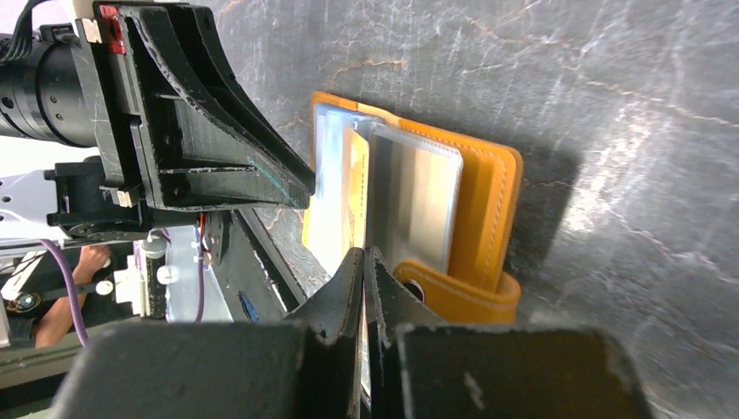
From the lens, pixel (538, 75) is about 0.12 m away.
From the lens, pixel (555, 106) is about 0.12 m away.
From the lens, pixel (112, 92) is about 0.18 m away.
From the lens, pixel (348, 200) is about 0.18 m away.
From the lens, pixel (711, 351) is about 0.09 m away.
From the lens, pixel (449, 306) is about 0.13 m away.
